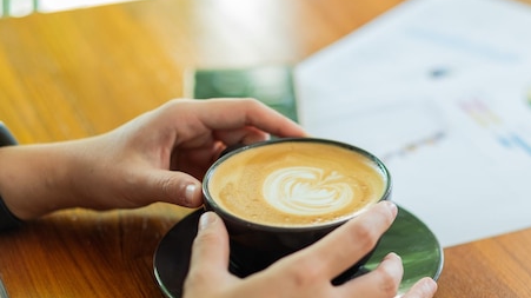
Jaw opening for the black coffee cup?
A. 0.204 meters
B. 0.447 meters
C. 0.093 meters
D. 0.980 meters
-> C. 0.093 meters
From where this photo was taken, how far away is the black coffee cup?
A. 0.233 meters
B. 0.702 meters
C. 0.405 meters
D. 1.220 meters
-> B. 0.702 meters
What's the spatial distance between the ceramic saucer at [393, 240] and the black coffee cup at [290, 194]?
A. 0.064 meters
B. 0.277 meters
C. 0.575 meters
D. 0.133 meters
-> A. 0.064 meters
